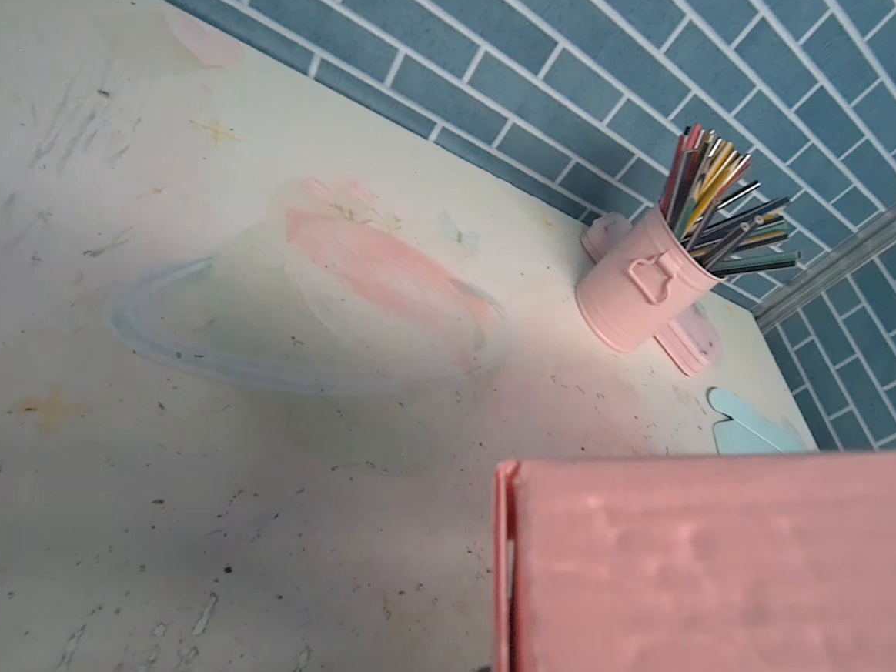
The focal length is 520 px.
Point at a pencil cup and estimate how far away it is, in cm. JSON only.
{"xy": [646, 282], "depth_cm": 47.9}
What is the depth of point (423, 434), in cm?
33.6
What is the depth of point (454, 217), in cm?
47.9
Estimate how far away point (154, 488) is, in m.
0.233
